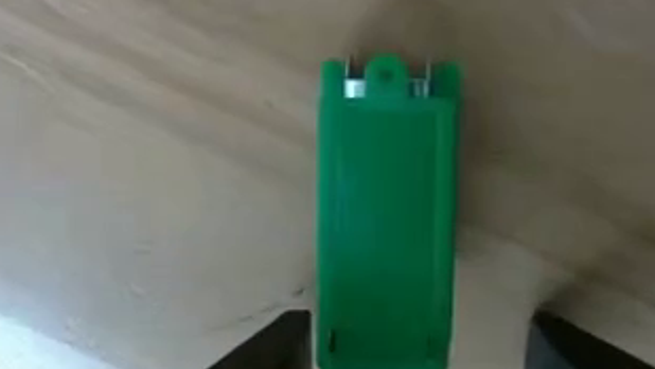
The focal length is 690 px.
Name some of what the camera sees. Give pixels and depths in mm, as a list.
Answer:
- small green stapler (386, 202): 84 mm

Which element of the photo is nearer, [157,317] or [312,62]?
[312,62]

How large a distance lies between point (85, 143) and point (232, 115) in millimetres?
24

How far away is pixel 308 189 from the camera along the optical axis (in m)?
0.10

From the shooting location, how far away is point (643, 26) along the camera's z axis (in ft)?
0.28

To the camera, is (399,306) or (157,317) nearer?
(399,306)

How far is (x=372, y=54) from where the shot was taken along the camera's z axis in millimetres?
92

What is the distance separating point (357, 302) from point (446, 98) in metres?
0.03

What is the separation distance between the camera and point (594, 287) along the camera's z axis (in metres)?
0.10

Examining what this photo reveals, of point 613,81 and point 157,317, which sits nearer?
point 613,81

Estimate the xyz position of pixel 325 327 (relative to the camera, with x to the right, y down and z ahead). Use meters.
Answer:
(0.000, 0.018, 0.087)

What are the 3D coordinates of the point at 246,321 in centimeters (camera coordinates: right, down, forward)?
(-1.3, 2.2, 11.3)

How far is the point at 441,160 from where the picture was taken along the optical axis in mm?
83

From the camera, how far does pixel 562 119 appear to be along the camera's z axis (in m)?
0.09

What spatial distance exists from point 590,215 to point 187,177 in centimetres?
5.9

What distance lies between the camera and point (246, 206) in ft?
0.34

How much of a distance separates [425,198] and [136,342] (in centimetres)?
6.2

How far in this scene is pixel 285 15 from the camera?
9.2 cm
